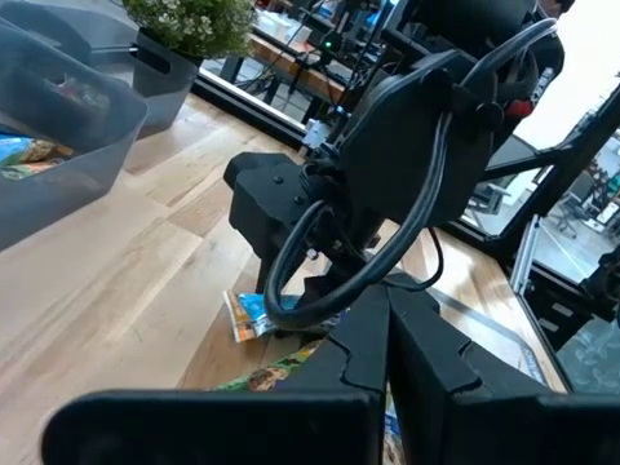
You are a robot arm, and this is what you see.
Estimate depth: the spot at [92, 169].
About 347 mm.

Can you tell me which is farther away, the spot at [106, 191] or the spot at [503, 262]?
The spot at [503, 262].

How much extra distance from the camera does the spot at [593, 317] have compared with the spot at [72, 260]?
About 559 mm.

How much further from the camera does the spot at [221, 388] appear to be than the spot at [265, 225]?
About 37 mm.

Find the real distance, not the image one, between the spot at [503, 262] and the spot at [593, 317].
About 284 mm.

